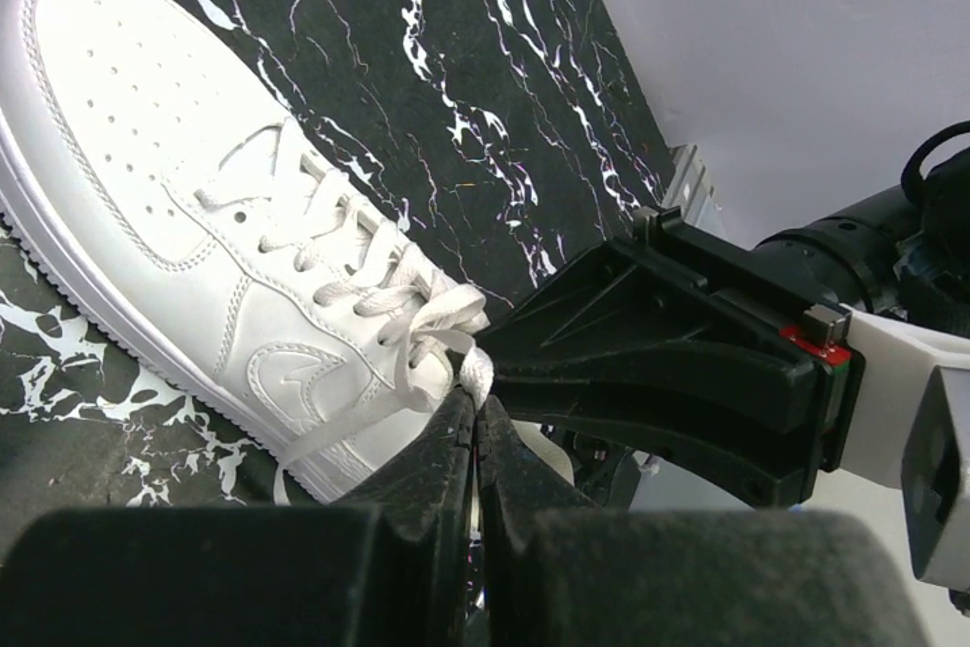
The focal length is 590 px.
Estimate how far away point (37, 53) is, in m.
0.18
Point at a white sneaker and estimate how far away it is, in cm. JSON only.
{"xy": [211, 241], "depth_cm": 19.9}
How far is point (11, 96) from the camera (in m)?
0.18
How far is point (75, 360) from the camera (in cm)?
22.1
